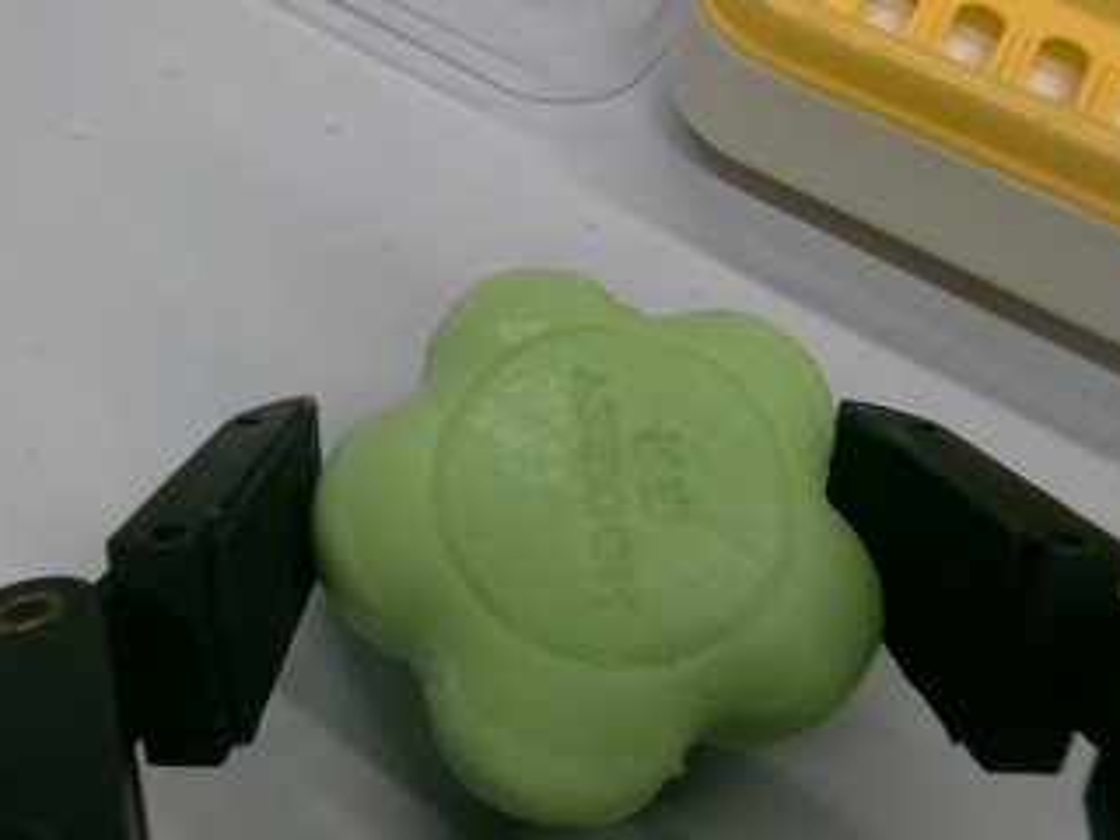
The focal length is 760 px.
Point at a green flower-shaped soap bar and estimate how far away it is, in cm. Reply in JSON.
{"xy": [607, 561], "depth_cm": 7.0}
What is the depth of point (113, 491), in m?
0.114
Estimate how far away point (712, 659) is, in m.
0.069
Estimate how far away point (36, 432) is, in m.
0.118
